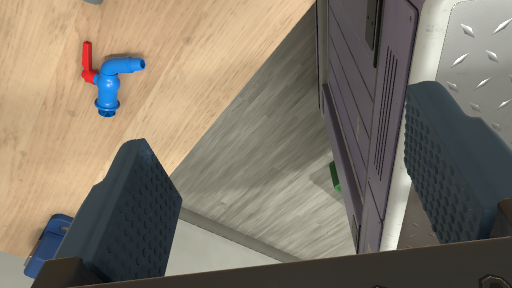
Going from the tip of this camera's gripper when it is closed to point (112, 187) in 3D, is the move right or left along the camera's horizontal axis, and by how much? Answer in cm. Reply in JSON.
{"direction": "left", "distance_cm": 5.5}

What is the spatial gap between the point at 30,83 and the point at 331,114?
31.55 inches

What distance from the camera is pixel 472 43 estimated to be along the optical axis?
29.5cm

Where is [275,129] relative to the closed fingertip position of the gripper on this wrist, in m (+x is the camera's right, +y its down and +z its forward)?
(0.083, -0.071, 1.438)

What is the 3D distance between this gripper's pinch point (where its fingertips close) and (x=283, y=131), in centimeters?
145.1

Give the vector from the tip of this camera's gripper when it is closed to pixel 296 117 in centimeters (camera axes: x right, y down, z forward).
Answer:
(17.6, -12.3, 139.1)

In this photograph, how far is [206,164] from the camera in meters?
1.73

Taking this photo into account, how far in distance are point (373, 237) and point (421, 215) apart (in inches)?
5.35

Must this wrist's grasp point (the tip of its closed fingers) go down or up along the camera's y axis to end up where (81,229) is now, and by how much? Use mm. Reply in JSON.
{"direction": "down", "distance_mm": 22}

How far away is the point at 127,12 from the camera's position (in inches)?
14.61

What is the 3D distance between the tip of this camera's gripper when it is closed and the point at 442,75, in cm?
25.9

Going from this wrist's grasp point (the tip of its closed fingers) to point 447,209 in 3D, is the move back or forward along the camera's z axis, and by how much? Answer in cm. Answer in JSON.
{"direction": "back", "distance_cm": 3.7}

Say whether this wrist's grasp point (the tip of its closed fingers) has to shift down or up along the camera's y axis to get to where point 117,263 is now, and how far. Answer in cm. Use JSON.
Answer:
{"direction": "down", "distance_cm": 3.3}

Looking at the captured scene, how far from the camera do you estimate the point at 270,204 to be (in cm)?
192.7

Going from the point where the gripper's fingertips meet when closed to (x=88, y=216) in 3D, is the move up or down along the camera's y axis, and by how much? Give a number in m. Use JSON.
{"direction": "down", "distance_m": 0.019}

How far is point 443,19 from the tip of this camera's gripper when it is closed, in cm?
23.9

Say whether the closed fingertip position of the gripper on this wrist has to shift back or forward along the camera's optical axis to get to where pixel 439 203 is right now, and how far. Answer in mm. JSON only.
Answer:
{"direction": "back", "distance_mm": 32}

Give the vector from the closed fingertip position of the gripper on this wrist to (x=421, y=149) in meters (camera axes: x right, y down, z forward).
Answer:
(0.044, -0.001, -0.024)

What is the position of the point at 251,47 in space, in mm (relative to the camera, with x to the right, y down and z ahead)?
(-5, -114, 396)

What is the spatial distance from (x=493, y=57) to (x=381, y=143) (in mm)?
182
